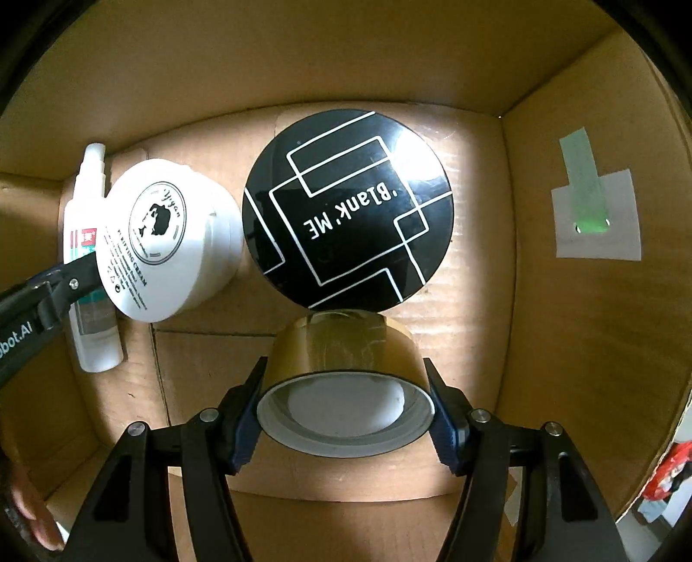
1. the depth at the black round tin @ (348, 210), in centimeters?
Roughly 8.1 cm from the viewpoint.
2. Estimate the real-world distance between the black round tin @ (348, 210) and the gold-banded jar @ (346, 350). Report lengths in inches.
Around 1.7 in, point to point.
